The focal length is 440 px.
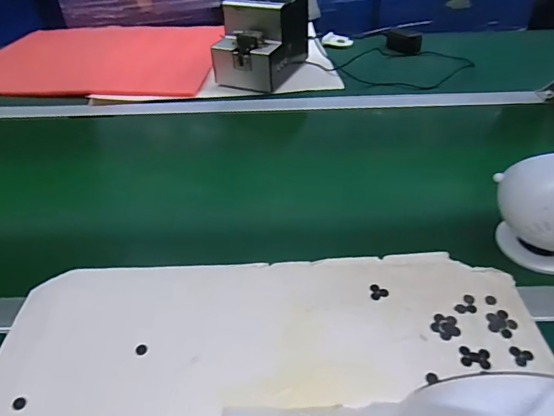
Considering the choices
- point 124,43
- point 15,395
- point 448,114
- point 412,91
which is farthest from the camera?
point 448,114

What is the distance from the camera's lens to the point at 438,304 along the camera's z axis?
17.43 inches

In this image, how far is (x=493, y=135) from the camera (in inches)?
47.84

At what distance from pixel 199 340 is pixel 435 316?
0.226 meters

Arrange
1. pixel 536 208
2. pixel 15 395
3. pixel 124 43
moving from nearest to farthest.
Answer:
pixel 15 395, pixel 536 208, pixel 124 43

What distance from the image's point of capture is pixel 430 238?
51.04 inches

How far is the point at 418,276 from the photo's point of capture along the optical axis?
1.532 feet

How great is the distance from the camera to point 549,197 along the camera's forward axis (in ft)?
1.404

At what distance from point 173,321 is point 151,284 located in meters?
0.045

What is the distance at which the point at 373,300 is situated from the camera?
448 millimetres

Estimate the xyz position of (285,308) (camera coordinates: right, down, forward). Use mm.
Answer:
(8, 98, 440)

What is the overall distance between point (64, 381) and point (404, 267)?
340 mm

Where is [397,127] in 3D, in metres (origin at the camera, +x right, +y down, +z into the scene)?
(0.341, -0.227, 1.240)

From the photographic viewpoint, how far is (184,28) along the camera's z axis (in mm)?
1165

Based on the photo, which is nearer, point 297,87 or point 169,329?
point 169,329

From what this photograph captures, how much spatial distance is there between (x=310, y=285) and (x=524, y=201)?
9.18 inches

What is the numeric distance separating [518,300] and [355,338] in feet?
0.556

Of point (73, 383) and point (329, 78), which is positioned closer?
point (73, 383)

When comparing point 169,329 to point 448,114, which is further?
point 448,114

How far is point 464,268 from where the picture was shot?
47.0 centimetres

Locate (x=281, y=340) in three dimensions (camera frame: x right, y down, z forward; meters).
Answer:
(0.004, 0.122, 0.419)

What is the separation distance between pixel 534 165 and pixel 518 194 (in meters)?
0.033

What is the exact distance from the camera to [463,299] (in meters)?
0.444
